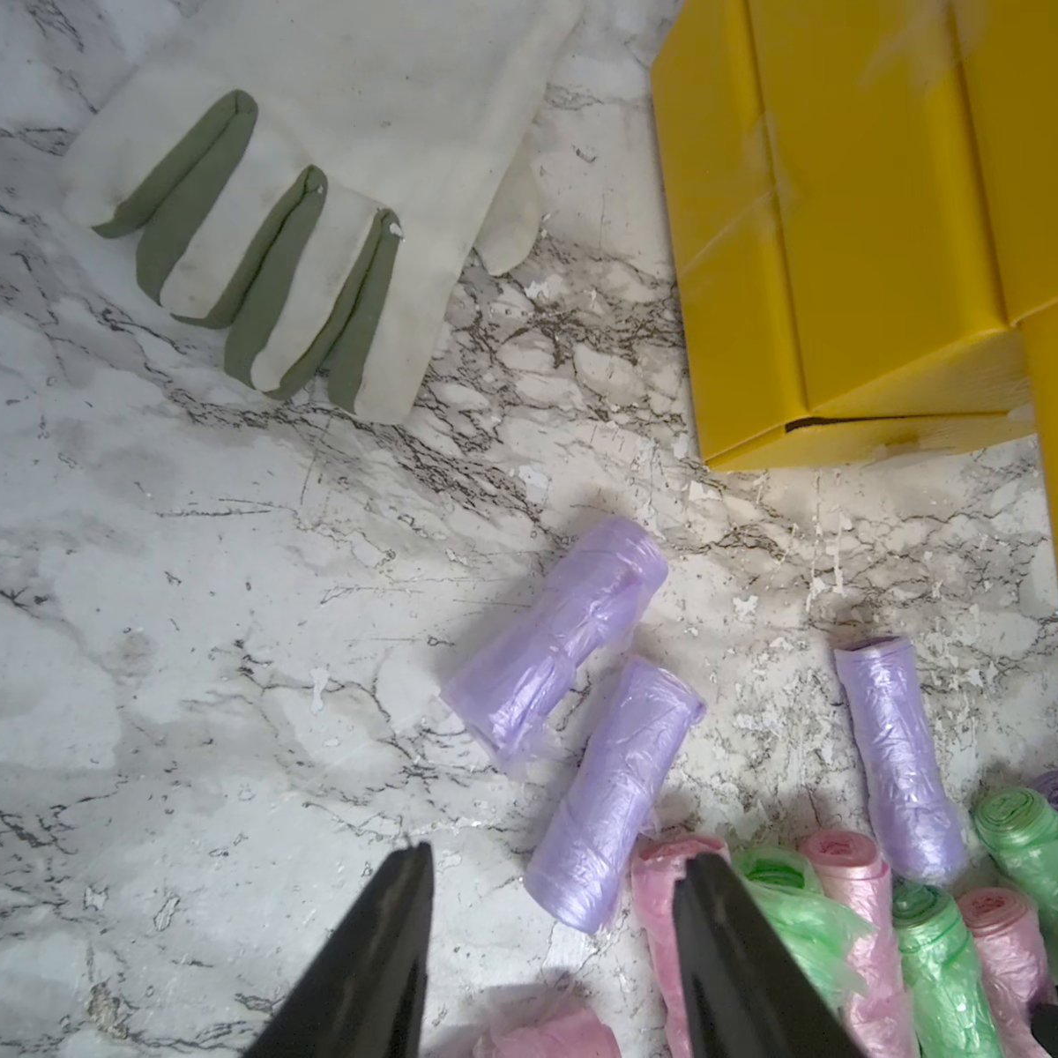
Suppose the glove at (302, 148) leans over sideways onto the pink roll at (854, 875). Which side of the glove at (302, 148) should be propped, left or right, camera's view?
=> right
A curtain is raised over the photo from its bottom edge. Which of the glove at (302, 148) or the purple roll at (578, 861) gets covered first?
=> the purple roll
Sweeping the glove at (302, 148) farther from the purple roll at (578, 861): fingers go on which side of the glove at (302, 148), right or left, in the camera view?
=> right
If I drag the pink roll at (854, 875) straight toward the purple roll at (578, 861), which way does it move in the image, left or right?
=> left
